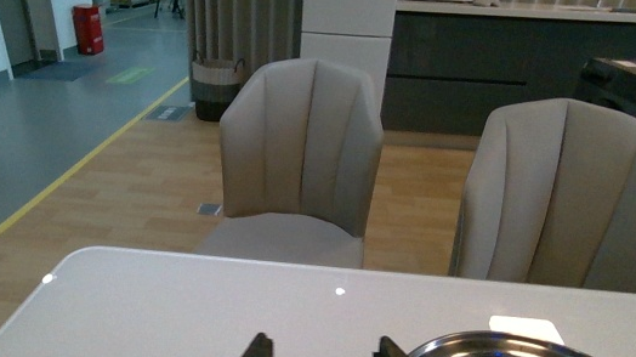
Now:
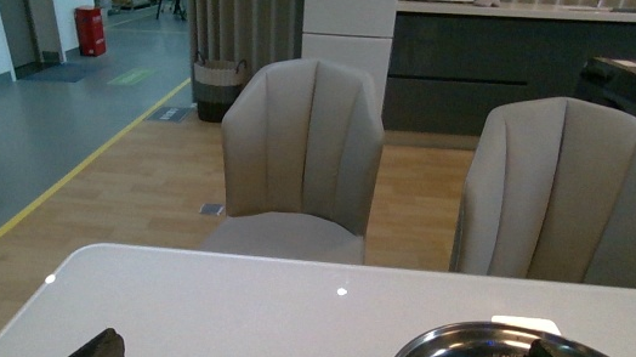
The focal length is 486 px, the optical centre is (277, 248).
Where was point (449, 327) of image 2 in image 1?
[451, 336]
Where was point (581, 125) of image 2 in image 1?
[583, 127]
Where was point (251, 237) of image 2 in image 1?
[249, 238]
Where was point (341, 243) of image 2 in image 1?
[340, 245]
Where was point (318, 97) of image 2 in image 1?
[317, 97]
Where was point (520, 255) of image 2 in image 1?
[520, 258]
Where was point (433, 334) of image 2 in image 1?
[435, 344]
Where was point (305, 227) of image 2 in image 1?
[303, 228]
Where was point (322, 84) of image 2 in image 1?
[321, 84]
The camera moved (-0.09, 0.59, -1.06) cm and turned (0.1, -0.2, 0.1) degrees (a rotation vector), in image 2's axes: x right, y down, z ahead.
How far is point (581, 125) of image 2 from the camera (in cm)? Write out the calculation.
Same point in image 1: (583, 127)
Lens distortion: small
With the camera's turn undone = (583, 127) rotated by (-0.1, 0.2, -0.1) degrees = (585, 127)
Disparity in x = 585 − 581 = 4 px, too small to triangulate
Depth by eye ≈ 97.8 cm
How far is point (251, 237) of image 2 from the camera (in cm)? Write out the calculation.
Same point in image 1: (249, 238)
Lens distortion: small
With the camera's turn undone = (249, 238) rotated by (-0.1, 0.2, -0.1) degrees = (251, 239)
Disparity in y = 239 − 237 = 2 px, too small to triangulate
Depth by eye ≈ 138.8 cm
